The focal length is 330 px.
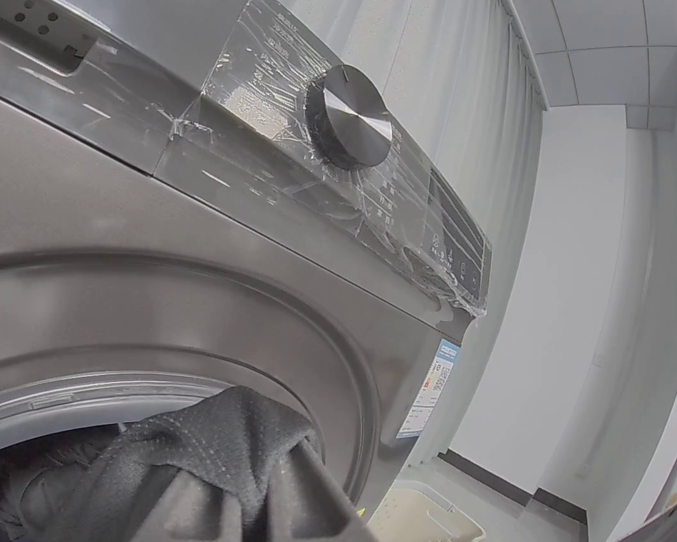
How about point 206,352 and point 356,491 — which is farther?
point 356,491

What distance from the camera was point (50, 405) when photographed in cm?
10.8

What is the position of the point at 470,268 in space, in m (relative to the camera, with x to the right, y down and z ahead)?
(0.136, -0.001, 0.345)

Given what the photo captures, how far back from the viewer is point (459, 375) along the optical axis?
1.991m

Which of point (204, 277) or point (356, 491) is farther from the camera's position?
point (356, 491)

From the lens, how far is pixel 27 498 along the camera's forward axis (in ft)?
0.681

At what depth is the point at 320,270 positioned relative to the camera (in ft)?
0.649

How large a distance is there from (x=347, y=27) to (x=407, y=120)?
37.8cm

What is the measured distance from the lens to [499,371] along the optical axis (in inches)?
89.22

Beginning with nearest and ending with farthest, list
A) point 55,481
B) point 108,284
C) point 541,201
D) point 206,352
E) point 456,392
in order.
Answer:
point 108,284
point 206,352
point 55,481
point 456,392
point 541,201

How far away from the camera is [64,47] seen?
0.079 m

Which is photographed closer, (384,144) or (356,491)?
(384,144)

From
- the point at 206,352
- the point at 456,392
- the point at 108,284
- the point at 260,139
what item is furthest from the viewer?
the point at 456,392

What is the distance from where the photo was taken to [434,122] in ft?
3.969

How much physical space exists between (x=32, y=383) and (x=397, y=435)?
323mm

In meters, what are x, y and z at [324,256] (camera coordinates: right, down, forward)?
(-0.008, -0.008, 0.196)

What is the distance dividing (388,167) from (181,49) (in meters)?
0.152

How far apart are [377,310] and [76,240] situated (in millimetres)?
199

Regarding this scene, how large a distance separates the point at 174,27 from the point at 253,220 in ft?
0.315

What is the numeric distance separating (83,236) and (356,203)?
145mm

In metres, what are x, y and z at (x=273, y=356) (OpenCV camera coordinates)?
(-0.039, 0.053, 0.202)

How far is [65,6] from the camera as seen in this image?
0.068 metres

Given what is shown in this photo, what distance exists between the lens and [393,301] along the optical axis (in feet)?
0.846
